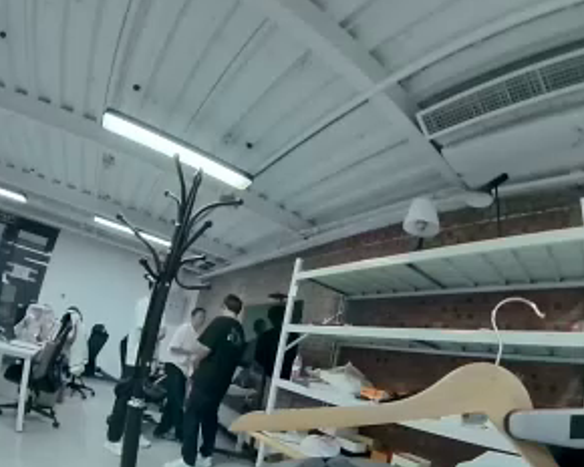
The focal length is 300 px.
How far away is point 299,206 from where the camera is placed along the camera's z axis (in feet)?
11.67

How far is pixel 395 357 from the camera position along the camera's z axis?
2038mm

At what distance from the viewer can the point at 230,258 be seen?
17.331 ft

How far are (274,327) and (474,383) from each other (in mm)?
2693

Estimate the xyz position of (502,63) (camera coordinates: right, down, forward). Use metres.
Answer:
(1.119, -1.015, 1.446)

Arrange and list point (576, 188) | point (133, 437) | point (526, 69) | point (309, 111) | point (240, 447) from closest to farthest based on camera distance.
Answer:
point (133, 437) < point (526, 69) < point (576, 188) < point (309, 111) < point (240, 447)

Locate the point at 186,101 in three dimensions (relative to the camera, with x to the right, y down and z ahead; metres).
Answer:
(-0.811, -1.043, 2.338)

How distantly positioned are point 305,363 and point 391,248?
138.0 centimetres

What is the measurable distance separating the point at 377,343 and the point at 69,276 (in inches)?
217.10

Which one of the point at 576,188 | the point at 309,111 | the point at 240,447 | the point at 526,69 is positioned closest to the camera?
the point at 526,69

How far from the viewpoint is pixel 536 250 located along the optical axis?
3.752 feet

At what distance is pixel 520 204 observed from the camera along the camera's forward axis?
5.891 ft

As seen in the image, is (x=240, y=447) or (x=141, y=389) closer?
(x=141, y=389)

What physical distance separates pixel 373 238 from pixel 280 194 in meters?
1.15

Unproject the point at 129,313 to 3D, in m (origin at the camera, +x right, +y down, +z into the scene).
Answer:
(-3.115, 1.383, 5.316)

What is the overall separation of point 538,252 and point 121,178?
13.640 feet

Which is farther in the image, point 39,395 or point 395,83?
point 39,395

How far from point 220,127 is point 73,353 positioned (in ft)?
8.45

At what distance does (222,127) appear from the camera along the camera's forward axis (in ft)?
8.40

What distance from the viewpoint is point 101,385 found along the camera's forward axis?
4.41 metres

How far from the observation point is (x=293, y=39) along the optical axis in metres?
1.71

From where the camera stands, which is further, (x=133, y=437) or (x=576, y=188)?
(x=576, y=188)

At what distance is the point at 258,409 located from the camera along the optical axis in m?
2.61
